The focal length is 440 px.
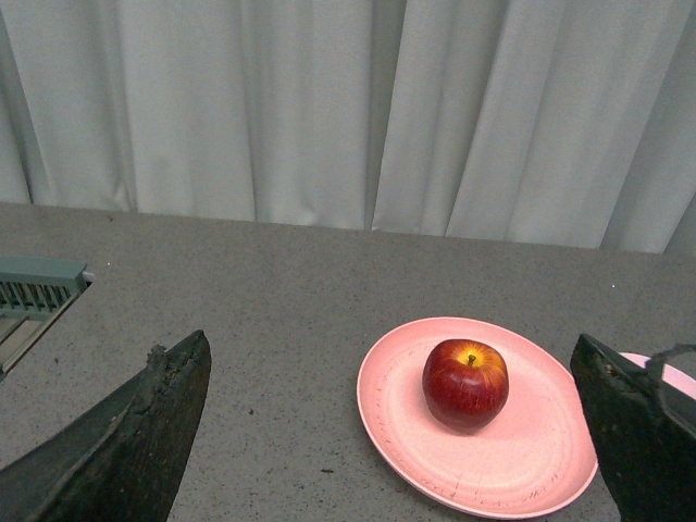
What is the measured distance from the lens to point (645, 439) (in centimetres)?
7.8

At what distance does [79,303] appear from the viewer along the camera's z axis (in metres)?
0.553

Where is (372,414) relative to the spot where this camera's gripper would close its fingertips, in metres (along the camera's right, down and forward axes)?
(0.013, 0.121, 0.308)

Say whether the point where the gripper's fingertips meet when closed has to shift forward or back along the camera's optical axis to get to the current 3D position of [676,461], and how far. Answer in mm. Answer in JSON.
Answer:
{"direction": "back", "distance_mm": 30}

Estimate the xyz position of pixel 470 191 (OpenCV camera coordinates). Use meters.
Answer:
(0.198, -0.121, 0.699)

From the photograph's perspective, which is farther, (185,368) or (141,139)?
(141,139)

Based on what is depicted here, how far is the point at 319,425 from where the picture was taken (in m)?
0.414

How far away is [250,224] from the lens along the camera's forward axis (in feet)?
2.478

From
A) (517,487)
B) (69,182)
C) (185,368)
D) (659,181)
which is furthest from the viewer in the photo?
(69,182)

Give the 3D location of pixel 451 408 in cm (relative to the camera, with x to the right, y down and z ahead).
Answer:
(9.2, 12.4, 38.1)

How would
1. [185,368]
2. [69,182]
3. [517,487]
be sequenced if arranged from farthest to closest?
1. [69,182]
2. [517,487]
3. [185,368]

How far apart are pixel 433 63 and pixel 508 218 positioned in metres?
0.283

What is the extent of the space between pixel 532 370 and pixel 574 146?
14.86 inches

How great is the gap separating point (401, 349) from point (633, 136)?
0.492 meters

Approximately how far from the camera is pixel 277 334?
1.710ft

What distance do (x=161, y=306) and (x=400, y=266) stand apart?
341 mm

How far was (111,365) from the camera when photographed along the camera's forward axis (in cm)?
46.6

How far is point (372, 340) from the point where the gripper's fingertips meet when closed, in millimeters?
424

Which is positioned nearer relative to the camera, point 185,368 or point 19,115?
point 185,368

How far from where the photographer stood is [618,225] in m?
0.746

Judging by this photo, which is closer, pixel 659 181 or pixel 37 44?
pixel 37 44

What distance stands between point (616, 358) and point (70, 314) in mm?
600

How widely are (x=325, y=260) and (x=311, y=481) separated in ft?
1.169

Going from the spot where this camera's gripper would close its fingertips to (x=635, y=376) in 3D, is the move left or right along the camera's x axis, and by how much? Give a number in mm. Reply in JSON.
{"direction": "right", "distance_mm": 44}

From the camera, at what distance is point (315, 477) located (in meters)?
0.370

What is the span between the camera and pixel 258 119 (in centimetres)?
67.3

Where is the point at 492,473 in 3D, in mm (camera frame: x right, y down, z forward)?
(127, 181, 377)
